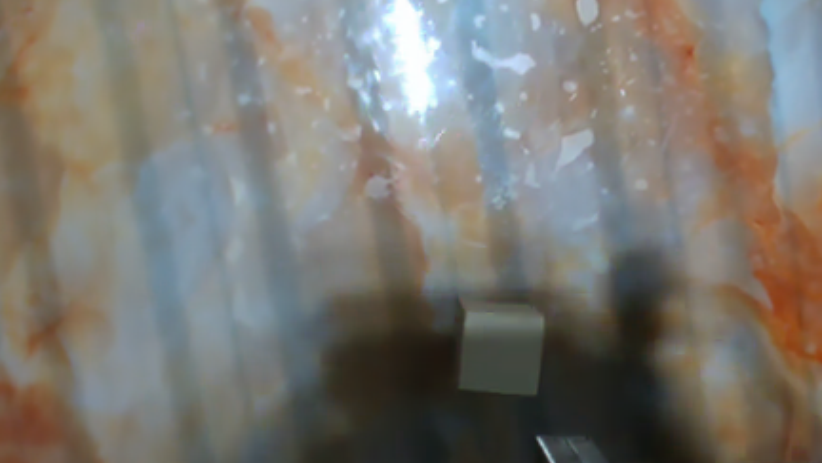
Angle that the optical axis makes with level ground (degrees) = 86
